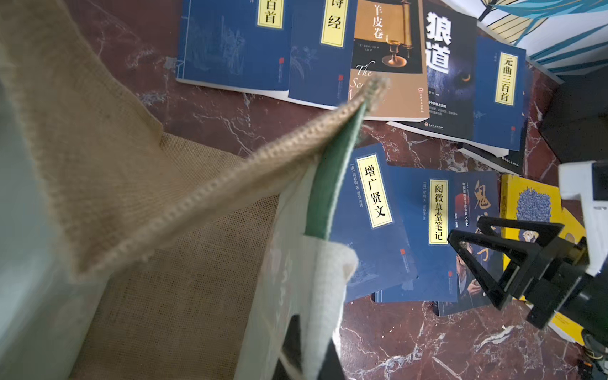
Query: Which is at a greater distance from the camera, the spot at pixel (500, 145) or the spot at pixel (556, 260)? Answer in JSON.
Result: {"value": "spot at pixel (500, 145)"}
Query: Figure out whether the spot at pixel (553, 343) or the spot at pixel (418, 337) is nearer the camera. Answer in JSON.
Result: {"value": "spot at pixel (418, 337)"}
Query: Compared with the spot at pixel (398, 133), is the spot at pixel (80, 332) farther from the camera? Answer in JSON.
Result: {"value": false}
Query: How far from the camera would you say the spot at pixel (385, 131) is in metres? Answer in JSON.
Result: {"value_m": 0.373}
